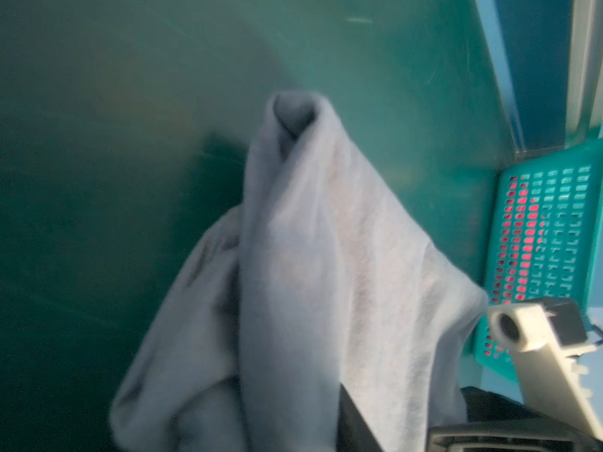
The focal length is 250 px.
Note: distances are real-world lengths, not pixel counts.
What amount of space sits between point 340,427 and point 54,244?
83 millimetres

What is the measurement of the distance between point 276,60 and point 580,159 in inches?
16.81

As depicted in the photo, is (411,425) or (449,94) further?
(449,94)

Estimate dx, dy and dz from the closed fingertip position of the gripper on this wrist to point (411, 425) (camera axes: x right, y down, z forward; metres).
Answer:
(0.068, 0.048, 0.048)

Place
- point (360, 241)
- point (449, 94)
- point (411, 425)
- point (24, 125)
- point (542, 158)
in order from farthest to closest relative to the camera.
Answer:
point (542, 158), point (449, 94), point (411, 425), point (360, 241), point (24, 125)

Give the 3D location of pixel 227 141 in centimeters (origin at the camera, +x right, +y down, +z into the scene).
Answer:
(-2.5, -2.6, 8.2)

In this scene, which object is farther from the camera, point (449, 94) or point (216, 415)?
point (449, 94)

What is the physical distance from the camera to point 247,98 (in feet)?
0.283

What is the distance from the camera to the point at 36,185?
5.1 cm

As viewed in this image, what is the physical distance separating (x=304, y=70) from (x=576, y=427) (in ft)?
0.824

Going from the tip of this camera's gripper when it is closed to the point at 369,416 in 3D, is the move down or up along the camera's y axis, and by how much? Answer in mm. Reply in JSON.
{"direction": "down", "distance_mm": 30}

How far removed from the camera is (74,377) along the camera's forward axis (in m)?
0.057

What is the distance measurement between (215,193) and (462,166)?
0.872 feet

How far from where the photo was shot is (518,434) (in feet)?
0.533

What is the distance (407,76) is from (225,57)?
0.130 metres

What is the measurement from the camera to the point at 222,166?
0.268ft

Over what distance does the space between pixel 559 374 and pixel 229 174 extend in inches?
9.10

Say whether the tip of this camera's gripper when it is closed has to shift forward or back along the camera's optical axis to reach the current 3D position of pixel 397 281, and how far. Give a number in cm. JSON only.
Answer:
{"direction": "forward", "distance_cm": 3.5}

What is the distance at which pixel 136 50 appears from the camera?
2.48 inches

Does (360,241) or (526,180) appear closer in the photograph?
(360,241)

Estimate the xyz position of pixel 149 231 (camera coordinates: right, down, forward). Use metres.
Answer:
(-0.042, 0.001, 0.067)

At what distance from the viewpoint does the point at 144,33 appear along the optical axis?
0.064 metres

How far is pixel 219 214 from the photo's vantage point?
82mm

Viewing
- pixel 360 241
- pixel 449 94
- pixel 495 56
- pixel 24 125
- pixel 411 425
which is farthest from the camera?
pixel 495 56

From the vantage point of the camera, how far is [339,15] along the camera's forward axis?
0.381 feet

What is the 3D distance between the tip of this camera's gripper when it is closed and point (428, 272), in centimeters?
10.5

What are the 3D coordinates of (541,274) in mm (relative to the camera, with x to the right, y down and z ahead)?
(308, 59, 346)
